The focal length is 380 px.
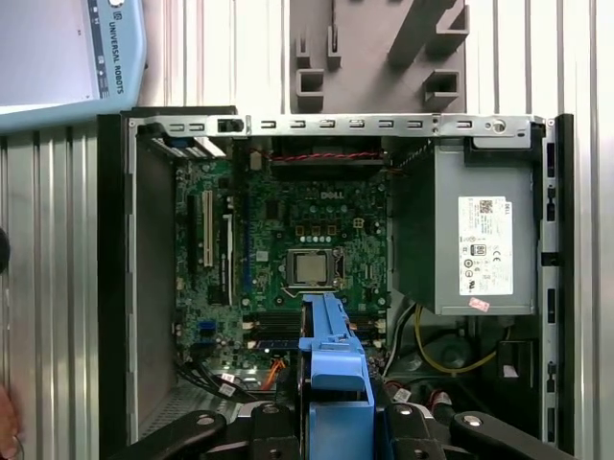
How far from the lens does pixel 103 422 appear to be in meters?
0.28

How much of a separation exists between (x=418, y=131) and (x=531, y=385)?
21.7 centimetres

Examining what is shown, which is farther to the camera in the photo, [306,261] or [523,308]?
[306,261]

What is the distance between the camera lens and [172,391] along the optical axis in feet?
1.38

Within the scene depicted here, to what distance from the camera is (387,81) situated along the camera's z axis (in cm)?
44.6

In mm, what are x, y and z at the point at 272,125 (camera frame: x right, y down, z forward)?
(-25, -81, 281)

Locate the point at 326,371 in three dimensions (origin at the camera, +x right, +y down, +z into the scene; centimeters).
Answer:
(0.6, 4.6, 12.6)

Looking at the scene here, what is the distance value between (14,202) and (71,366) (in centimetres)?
21.1

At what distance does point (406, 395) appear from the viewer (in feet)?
1.20

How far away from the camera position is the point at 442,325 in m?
0.45

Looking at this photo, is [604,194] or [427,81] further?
[604,194]

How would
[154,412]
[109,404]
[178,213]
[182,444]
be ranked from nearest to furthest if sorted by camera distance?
[182,444] → [109,404] → [154,412] → [178,213]

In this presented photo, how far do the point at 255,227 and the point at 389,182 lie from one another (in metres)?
0.16

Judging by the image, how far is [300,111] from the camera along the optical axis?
1.465ft

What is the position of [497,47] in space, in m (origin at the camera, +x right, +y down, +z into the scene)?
(0.230, -0.226, 0.454)

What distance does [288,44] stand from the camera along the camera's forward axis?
0.45 metres

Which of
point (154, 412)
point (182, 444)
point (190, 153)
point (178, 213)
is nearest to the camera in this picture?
point (182, 444)

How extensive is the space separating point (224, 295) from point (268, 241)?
0.09 metres

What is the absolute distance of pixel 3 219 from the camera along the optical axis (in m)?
0.46

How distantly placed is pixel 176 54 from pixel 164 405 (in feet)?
1.30

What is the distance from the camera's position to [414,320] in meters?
0.42

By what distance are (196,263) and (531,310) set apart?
1.094 feet

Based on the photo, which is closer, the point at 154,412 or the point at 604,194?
the point at 154,412
